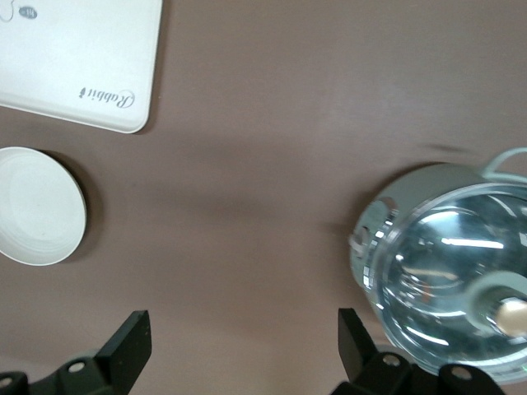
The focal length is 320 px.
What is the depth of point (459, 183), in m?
0.34
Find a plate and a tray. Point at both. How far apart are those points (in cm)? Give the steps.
Plate: pixel (37, 206), depth ≈ 53.0 cm
Tray: pixel (78, 58), depth ≈ 46.8 cm
Gap across the image ≈ 24.7 cm
Depth gap = 53.0 - 46.8 = 6.2 cm
Distance = √(gap across the image² + depth gap²) = √(24.7² + 6.2²) = 25.5 cm
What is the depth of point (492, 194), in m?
0.37
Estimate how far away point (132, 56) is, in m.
0.46
